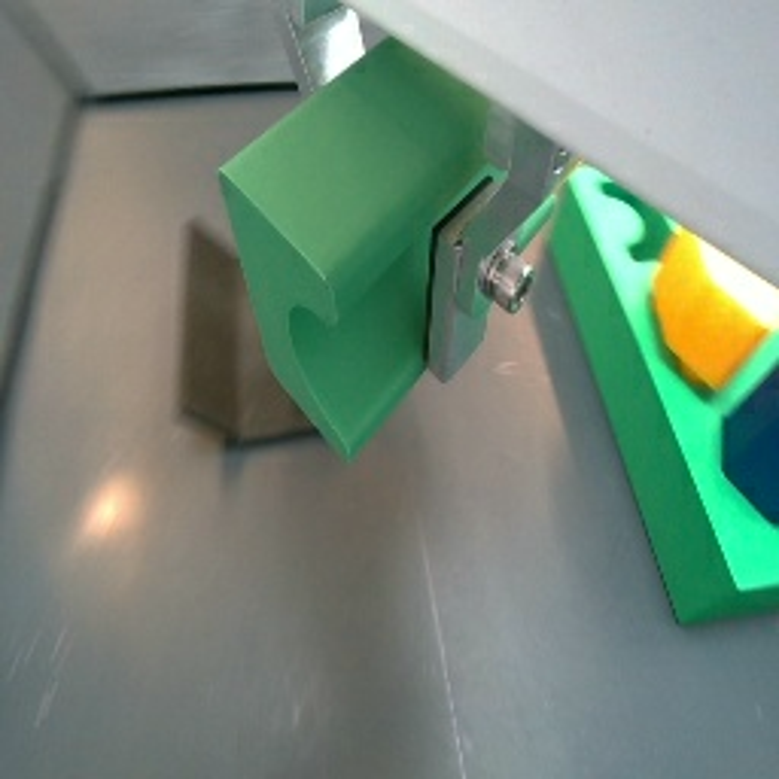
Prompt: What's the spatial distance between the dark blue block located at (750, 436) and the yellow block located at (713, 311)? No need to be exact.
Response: Straight line: 5 centimetres.

